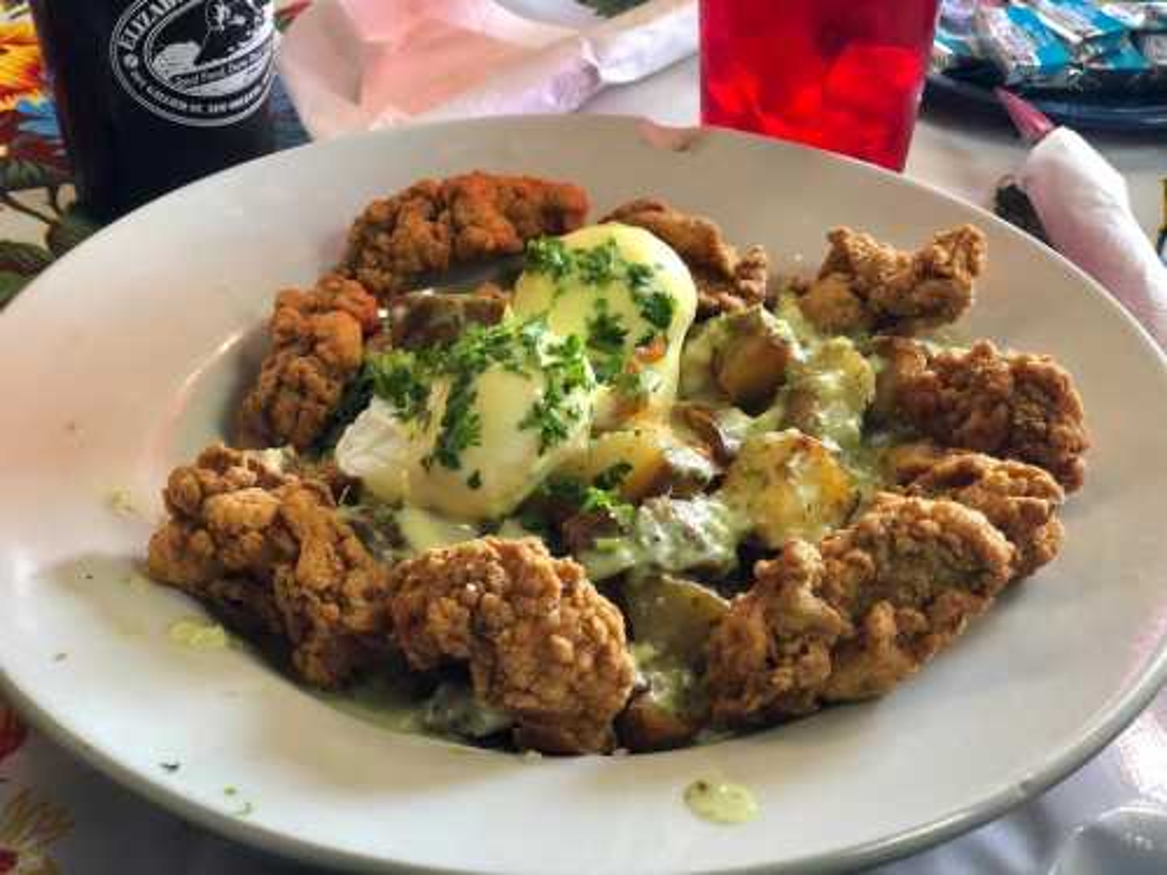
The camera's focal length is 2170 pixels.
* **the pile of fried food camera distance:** 51.3 cm
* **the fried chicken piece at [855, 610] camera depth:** 46.1 cm
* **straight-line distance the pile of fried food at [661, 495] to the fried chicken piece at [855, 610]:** 6.9 cm
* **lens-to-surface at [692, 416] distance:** 54.2 cm
